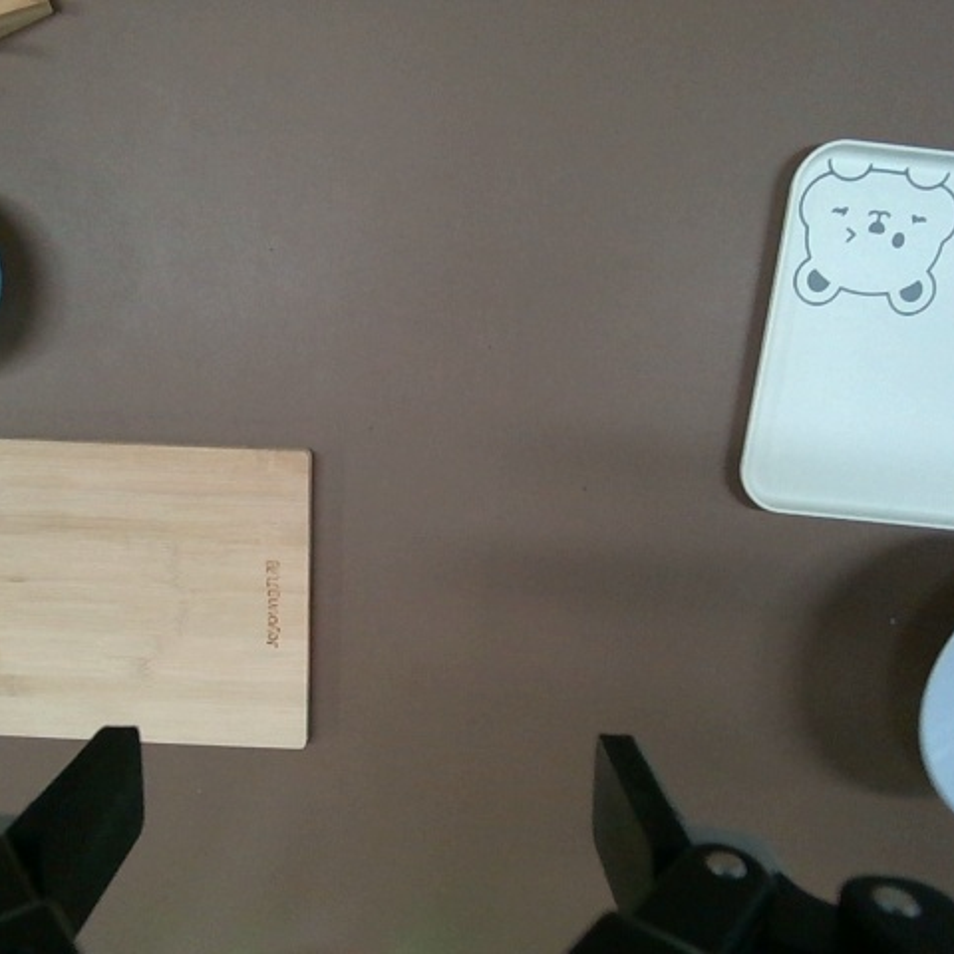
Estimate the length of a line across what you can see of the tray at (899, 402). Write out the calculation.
Actual size ≈ 27.0 cm
Edge pixels: (892, 521), (928, 149)
Size in pixels = sqrt((928 - 892)^2 + (521 - 149)^2) = 374 px
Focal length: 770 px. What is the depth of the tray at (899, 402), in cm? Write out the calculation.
Distance from the camera = focal length * actual size / size in pixels = 770 * 27.0 / 374 = 55.6 cm
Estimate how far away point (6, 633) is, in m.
0.59
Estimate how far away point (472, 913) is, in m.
0.65
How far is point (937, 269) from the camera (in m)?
0.56
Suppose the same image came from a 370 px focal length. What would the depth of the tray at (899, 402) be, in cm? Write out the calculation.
Distance from the camera = focal length * actual size / size in pixels = 370 * 27.0 / 374 = 26.7 cm
